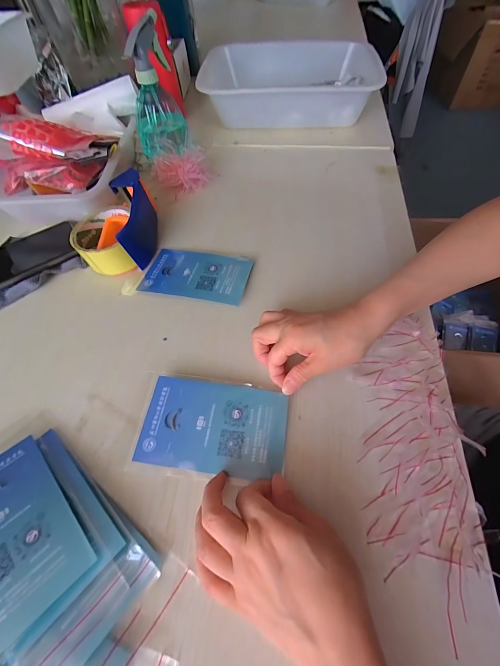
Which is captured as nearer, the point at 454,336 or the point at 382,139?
the point at 382,139

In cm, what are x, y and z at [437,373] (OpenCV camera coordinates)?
(19.5, 4.1, 30.5)

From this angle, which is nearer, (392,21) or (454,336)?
(454,336)

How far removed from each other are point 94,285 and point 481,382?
836 millimetres

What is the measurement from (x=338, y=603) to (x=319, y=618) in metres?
0.014

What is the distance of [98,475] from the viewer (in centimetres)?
28.8

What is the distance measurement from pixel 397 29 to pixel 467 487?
78.27 inches

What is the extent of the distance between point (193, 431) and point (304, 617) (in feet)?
0.510

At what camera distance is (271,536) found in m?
0.212

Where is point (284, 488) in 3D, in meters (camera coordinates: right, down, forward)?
(0.029, 0.126, 0.255)

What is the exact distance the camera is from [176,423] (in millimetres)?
299

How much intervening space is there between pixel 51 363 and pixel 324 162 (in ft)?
1.691

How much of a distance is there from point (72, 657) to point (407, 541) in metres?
0.246

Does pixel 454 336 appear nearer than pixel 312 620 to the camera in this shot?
No

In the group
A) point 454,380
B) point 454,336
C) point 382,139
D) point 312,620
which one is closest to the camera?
point 312,620

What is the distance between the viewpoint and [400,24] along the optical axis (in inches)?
51.28

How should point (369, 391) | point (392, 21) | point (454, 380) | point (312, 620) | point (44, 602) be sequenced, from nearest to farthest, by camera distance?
point (312, 620) < point (44, 602) < point (369, 391) < point (454, 380) < point (392, 21)

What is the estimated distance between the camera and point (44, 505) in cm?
26.6

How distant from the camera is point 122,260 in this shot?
38.7cm

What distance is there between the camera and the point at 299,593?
0.198 m

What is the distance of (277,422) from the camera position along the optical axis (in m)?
0.294

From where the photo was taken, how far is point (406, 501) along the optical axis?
25.4 cm

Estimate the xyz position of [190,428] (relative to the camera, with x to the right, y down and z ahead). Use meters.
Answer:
(-0.055, 0.089, 0.296)
